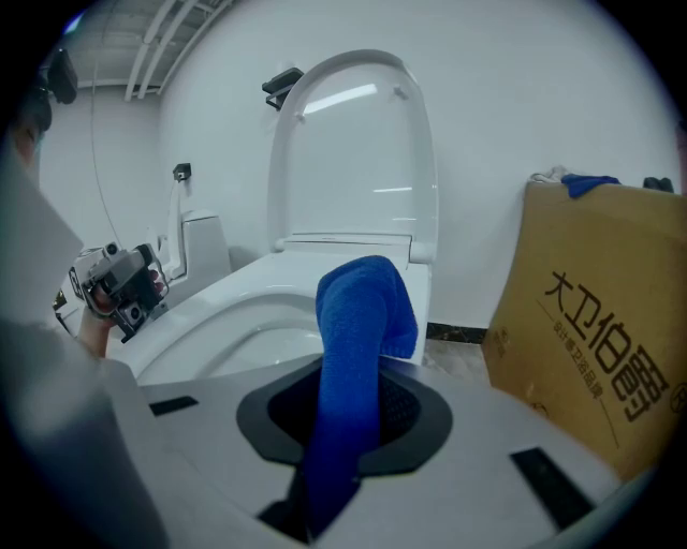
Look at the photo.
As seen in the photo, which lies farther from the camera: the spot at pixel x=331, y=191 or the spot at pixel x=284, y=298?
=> It's the spot at pixel x=331, y=191.
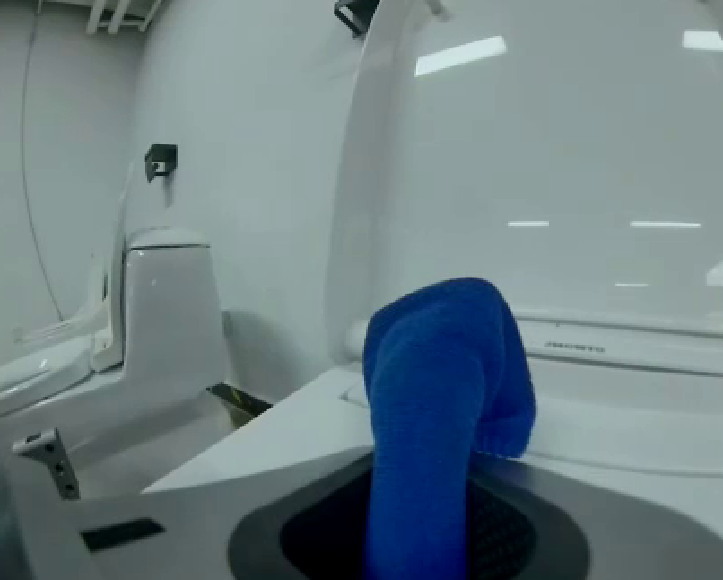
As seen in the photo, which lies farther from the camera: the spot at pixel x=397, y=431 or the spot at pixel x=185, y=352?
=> It's the spot at pixel x=185, y=352.
